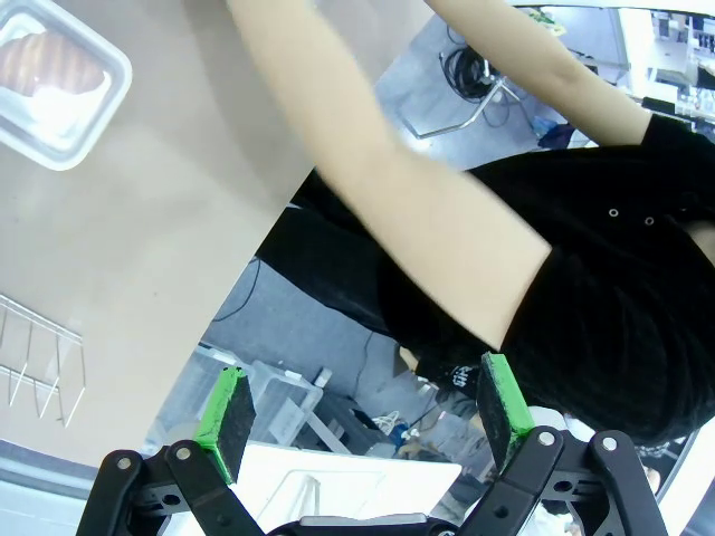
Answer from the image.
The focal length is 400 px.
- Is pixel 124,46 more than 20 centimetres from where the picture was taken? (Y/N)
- Y
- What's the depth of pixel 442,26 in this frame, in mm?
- 1802 millimetres
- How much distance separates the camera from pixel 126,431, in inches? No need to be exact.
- 20 inches
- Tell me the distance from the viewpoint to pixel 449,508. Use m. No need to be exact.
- 2.63 metres
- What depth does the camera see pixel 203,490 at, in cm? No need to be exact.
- 8 centimetres
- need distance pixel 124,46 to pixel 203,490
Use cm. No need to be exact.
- 46 centimetres
